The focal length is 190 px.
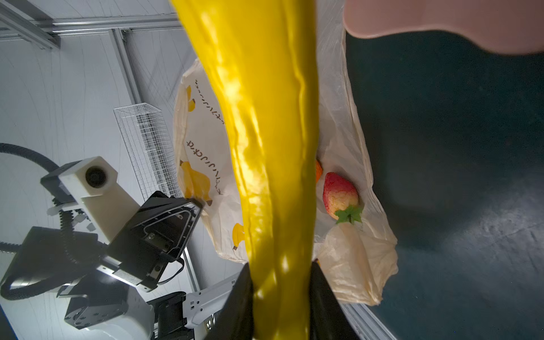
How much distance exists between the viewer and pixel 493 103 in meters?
0.125

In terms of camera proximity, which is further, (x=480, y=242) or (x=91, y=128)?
(x=91, y=128)

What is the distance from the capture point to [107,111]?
638mm

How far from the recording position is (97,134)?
2.082ft

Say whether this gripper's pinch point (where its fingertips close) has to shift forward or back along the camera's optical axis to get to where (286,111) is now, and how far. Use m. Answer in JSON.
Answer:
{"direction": "back", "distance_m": 0.040}

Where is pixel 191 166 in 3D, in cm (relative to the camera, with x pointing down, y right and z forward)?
(0.3, -10.3, 22.2)

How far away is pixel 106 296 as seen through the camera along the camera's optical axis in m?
0.279

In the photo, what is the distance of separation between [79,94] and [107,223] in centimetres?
67.5

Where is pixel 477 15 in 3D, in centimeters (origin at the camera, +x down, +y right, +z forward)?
(-6.1, 8.6, 8.3)

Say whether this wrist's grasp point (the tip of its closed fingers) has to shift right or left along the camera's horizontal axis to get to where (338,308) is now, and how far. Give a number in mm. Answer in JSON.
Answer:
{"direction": "right", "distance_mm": 21}

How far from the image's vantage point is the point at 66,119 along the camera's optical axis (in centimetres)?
60.7

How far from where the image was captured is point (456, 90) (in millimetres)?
142

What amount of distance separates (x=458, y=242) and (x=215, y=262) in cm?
83.4

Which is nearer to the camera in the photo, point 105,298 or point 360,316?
point 105,298

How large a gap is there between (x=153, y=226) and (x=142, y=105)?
596 mm

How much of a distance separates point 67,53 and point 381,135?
0.910 m

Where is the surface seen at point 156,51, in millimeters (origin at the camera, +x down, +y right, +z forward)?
(-371, -434, 668)

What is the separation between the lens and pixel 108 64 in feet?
2.055

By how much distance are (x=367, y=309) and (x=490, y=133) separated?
1.047 ft

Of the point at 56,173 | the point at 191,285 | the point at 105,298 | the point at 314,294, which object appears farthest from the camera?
the point at 191,285

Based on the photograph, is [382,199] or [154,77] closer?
[382,199]

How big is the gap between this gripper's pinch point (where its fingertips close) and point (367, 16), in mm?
153

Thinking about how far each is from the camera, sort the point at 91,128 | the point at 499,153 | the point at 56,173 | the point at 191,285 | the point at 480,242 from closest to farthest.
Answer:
the point at 499,153 < the point at 480,242 < the point at 56,173 < the point at 91,128 < the point at 191,285

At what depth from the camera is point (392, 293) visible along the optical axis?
255mm

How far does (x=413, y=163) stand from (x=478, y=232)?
0.068 metres

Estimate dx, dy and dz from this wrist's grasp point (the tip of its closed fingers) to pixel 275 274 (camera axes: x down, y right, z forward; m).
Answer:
(-0.011, 0.000, -0.023)

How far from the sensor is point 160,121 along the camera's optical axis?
68.5cm
